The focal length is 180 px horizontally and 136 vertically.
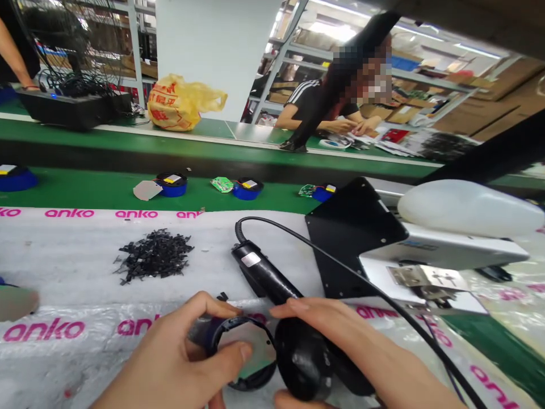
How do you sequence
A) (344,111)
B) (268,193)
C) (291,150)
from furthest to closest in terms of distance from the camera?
(344,111), (291,150), (268,193)

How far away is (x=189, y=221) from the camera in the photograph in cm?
27.0

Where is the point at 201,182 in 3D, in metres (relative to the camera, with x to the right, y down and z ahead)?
(-0.153, -0.066, 0.366)

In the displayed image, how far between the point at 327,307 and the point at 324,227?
0.183 metres

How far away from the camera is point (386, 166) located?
99.1 cm

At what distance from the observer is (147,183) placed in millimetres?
262

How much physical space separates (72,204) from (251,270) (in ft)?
1.123

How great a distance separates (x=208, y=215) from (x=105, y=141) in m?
0.448

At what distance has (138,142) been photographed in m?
0.428

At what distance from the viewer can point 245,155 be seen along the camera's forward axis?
0.588 metres

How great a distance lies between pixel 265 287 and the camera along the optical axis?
0.739 ft

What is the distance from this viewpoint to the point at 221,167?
21.53 inches

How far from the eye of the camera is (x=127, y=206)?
0.269 metres

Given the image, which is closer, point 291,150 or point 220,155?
point 220,155

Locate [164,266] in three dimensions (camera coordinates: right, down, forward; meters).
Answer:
(-0.130, 0.104, 0.193)

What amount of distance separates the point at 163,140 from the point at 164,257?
47.6cm

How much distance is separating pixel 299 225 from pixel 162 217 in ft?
0.809

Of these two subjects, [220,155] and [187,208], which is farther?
[220,155]

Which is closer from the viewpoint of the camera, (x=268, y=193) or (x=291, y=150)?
(x=268, y=193)

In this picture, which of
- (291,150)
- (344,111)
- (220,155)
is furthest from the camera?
(344,111)

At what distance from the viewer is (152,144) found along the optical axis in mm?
447

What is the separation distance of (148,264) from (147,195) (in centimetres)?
16.6

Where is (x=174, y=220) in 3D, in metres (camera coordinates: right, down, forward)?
(-0.156, 0.036, 0.259)
